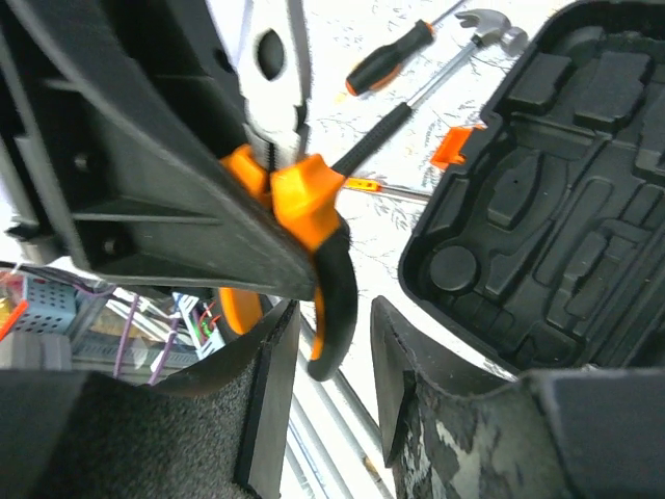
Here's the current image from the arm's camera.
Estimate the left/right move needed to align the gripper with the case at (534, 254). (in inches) 5.3 inches to the right.
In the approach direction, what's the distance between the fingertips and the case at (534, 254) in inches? Approximately 3.7 inches.
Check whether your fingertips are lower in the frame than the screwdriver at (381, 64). Yes.
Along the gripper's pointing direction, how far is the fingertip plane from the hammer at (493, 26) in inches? Approximately 11.4 inches.
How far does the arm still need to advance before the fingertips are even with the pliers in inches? Approximately 0.3 inches.
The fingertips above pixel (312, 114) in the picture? No.
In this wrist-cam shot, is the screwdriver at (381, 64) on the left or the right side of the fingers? Right.
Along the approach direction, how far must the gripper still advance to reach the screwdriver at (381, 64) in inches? Approximately 12.5 inches.
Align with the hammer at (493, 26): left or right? Right.
